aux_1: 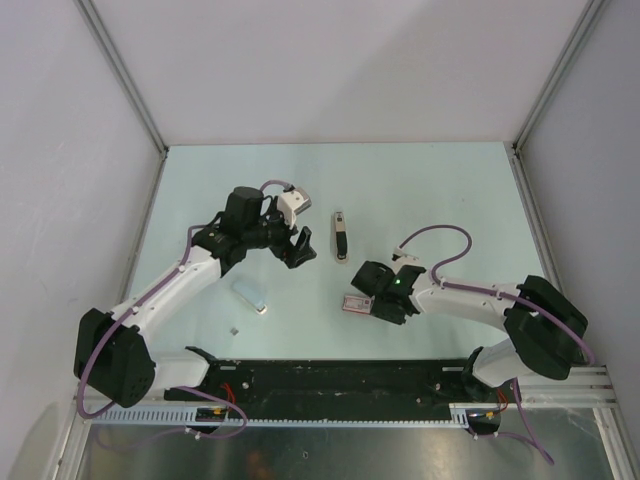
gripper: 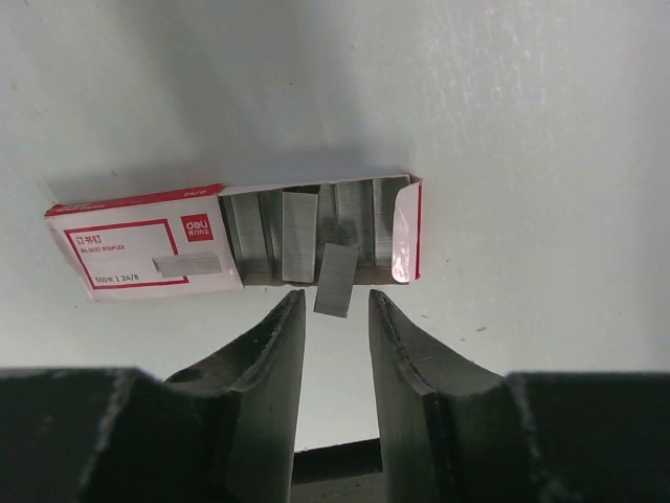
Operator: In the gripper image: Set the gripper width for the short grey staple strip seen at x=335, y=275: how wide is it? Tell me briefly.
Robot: 1.2 centimeters, roughly.
